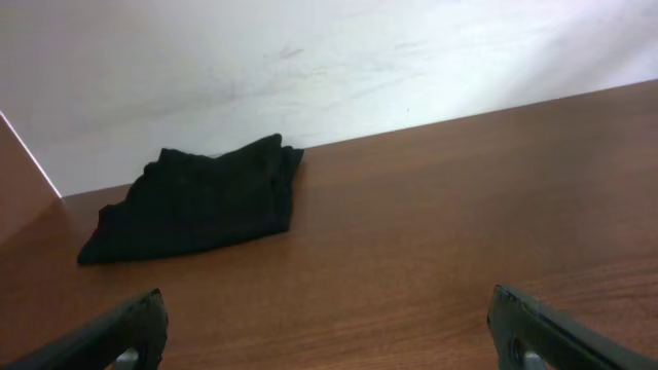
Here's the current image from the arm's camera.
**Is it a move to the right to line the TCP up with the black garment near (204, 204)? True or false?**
false

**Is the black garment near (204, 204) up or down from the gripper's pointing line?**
down

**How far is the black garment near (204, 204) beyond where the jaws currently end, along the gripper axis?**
35 cm

